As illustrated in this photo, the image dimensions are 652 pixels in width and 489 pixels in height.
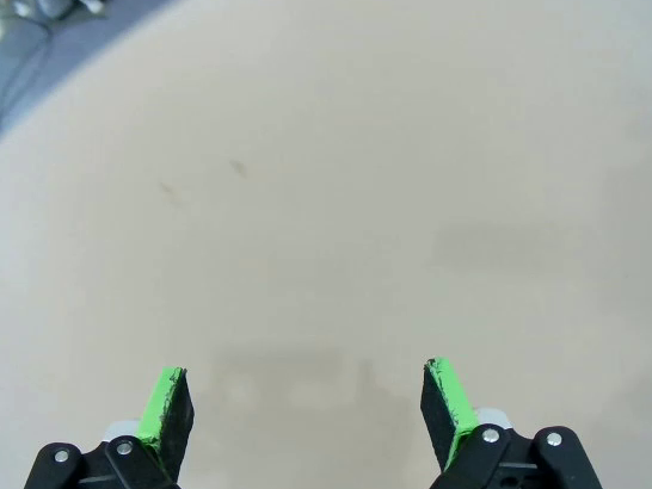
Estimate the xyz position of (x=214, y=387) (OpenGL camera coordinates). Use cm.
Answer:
(-7.6, -9.8, -28.0)

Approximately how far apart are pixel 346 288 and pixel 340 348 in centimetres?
4.0

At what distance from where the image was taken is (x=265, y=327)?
285 mm

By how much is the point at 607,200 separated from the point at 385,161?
0.570ft

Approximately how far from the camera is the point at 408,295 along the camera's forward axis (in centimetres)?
28.0

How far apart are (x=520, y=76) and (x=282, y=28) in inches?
7.79

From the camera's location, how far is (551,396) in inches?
10.10

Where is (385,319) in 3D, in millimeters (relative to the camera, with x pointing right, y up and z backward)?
(39, -49, -279)

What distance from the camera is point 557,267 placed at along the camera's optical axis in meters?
0.273

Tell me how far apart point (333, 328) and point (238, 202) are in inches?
4.41

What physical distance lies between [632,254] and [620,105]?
0.126m

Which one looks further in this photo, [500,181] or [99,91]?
[99,91]

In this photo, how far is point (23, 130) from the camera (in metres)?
0.341

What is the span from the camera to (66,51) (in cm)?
150.1

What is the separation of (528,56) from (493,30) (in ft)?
0.119

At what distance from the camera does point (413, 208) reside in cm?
29.1

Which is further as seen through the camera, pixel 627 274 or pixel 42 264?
pixel 42 264

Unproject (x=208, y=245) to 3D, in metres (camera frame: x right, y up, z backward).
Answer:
(-0.084, 0.000, -0.301)

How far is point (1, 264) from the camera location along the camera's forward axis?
12.43 inches

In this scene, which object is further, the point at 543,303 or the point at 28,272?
the point at 28,272

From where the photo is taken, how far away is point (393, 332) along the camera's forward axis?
27.7cm
